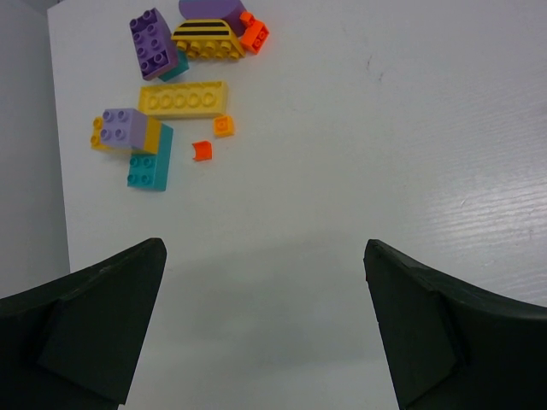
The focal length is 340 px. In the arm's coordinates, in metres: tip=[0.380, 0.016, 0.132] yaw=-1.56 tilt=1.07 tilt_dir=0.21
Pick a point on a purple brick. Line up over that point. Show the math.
Purple brick: at (155, 46)
Going straight down, the gripper lands at: (323, 252)
Offset right in the image ≈ -0.138 m
Offset up in the image ≈ 0.184 m
Image right, in the arm's axes = (cos(yaw), sin(yaw)) = (cos(-1.56), sin(-1.56)) = (0.011, -1.000)
Image up, in the arm's axes = (-sin(yaw), cos(yaw)) = (1.000, 0.011)
Move = offset right × image right + offset up × image up = -0.138 × (0.011, -1.000) + 0.184 × (1.000, 0.011) = (0.182, 0.140) m
New position = tip + move = (0.380, 0.016) + (0.182, 0.140) = (0.562, 0.156) m
Length of the move = √(0.182² + 0.140²) = 0.230 m
Lined up to begin with (within 0.02 m)? 0.230 ≥ 0.02, so no
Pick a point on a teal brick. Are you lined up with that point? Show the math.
Teal brick: at (149, 170)
Going straight down, the gripper lands at: (323, 252)
Offset right in the image ≈ -0.160 m
Offset up in the image ≈ 0.078 m
Image right, in the arm's axes = (cos(yaw), sin(yaw)) = (cos(-1.56), sin(-1.56)) = (0.011, -1.000)
Image up, in the arm's axes = (-sin(yaw), cos(yaw)) = (1.000, 0.011)
Move = offset right × image right + offset up × image up = -0.160 × (0.011, -1.000) + 0.078 × (1.000, 0.011) = (0.076, 0.161) m
New position = tip + move = (0.380, 0.016) + (0.076, 0.161) = (0.456, 0.177) m
Length of the move = √(0.076² + 0.161²) = 0.178 m
Lined up (within 0.02 m)? 0.178 ≥ 0.02, so no
